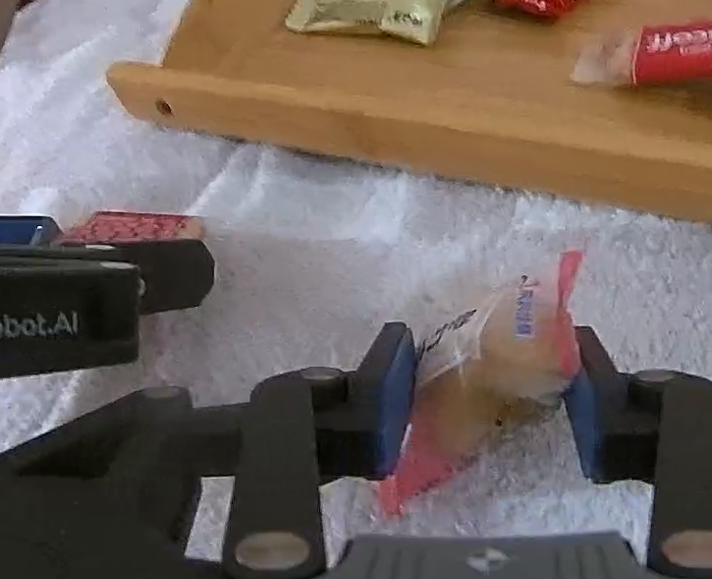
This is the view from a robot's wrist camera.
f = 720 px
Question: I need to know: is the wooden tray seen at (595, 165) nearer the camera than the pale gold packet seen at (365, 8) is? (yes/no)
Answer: Yes.

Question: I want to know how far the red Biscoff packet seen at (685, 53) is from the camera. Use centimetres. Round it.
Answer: 22 cm.

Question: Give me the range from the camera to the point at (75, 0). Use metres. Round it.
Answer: 0.47 m.

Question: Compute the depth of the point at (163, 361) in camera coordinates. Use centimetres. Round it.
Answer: 22 cm.

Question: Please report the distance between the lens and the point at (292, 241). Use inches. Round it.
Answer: 10 in.

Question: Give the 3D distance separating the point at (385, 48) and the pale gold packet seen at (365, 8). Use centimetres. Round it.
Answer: 2 cm.

